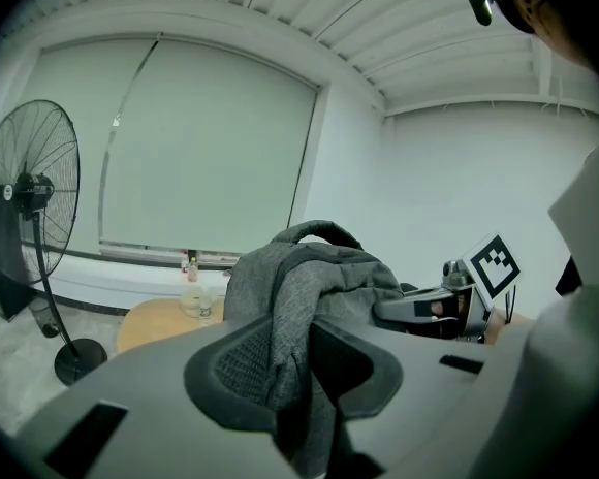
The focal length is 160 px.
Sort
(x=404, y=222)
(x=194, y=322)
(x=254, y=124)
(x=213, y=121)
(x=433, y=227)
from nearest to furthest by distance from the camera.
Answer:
1. (x=194, y=322)
2. (x=213, y=121)
3. (x=254, y=124)
4. (x=433, y=227)
5. (x=404, y=222)

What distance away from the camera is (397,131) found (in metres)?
1.970

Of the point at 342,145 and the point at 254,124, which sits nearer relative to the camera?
the point at 254,124

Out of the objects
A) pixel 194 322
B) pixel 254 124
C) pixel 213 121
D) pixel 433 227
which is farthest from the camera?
pixel 433 227

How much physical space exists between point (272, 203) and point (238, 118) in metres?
0.969

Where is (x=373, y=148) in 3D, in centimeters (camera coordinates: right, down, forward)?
(111.2, -136.1, 203.1)

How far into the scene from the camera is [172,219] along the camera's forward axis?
1.177 metres

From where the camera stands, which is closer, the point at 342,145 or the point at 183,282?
the point at 183,282

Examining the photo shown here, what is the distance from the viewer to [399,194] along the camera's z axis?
1989 millimetres

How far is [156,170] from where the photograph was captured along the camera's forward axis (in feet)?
3.282

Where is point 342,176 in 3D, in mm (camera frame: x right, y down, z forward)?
(529, -778, 1811)

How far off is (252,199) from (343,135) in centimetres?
135.6

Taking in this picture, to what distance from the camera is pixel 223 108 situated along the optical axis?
115.4 centimetres

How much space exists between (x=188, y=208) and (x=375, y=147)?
2.575 m

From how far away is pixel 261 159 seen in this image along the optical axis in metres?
1.498

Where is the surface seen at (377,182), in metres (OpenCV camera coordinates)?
(1.209, -0.883, 2.211)

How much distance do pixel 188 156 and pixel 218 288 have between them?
126.3cm

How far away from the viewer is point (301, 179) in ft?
5.760

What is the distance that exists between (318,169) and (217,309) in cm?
160.8

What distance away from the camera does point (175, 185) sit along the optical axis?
1.124 m

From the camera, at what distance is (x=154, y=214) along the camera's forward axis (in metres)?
1.073

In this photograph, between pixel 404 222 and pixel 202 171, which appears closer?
pixel 202 171

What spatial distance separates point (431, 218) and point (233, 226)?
2.330 m
